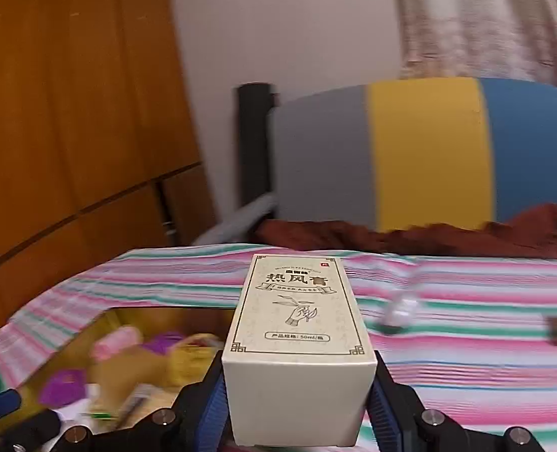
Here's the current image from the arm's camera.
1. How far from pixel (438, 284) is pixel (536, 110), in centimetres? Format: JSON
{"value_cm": 83.1}
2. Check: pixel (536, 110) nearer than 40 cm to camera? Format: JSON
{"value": false}
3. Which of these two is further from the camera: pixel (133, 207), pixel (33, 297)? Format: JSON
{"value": "pixel (133, 207)"}
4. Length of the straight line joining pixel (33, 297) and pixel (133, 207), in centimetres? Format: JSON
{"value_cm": 53.8}
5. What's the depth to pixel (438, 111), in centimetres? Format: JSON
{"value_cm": 83.1}
